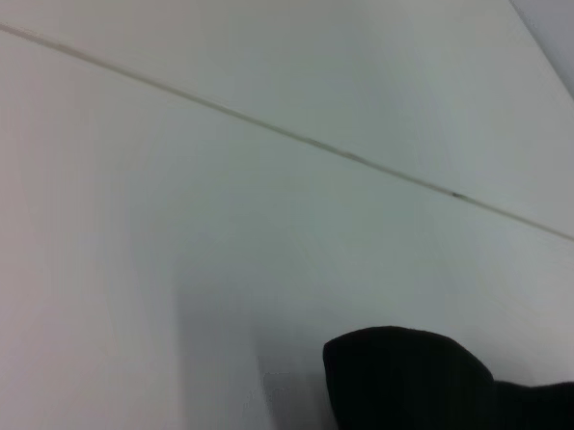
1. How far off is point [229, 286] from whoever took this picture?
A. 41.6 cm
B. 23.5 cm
B
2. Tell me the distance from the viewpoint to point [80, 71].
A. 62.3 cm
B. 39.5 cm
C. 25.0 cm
C
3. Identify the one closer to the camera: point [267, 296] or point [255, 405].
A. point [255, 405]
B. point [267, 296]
A
